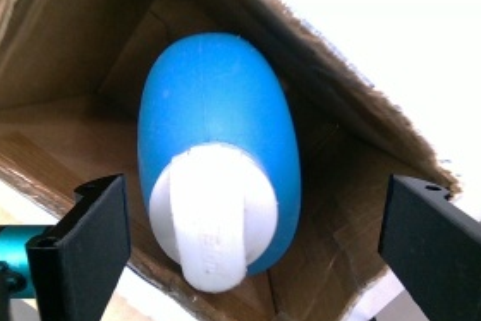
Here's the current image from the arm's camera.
For grasp planning, which is the physically smaller object: the blue plastic bottle or the white cap at 212,198?
the white cap
If someone slid the white cap at 212,198 over to the blue plastic bottle, would it travel up or down in the frame?
up
